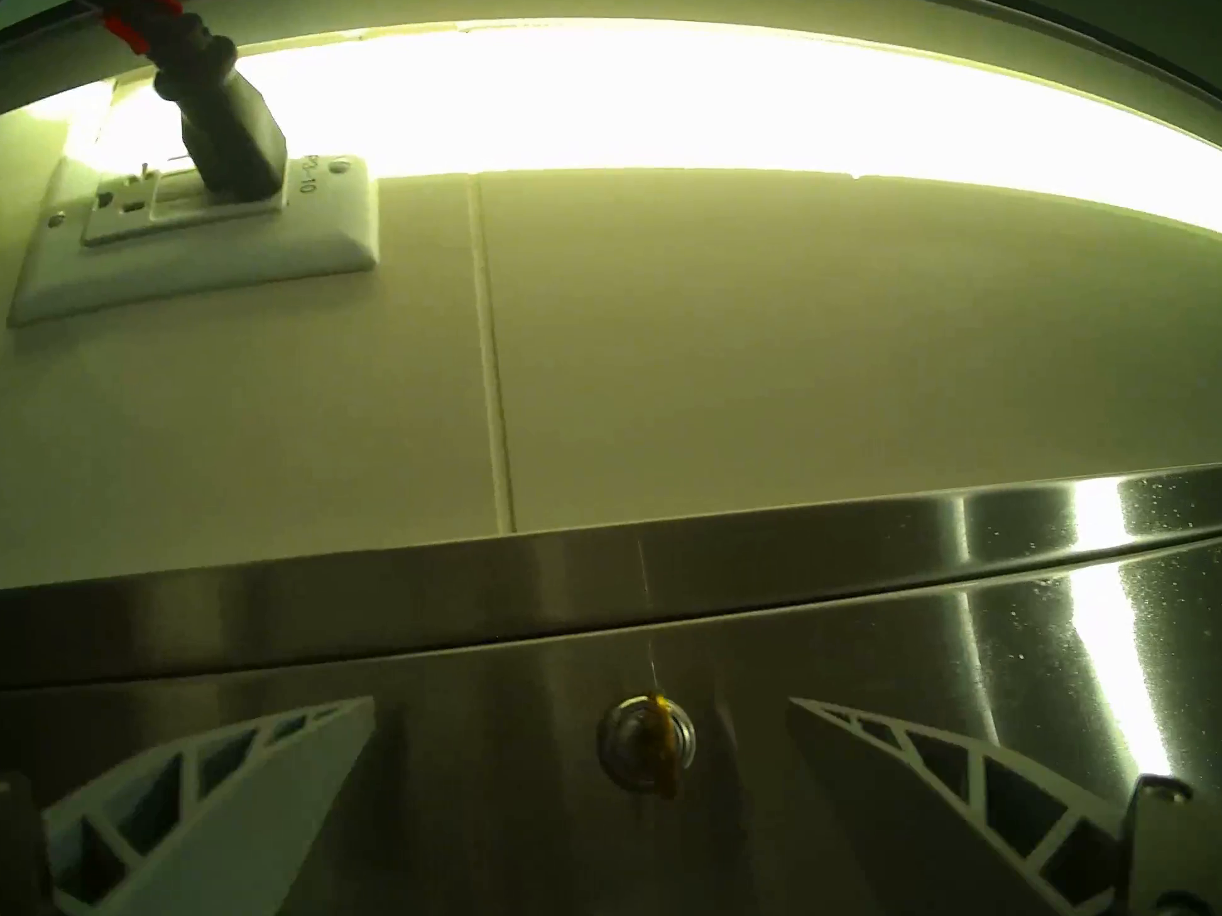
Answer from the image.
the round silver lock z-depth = 13.9 cm
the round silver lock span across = 2.3 cm
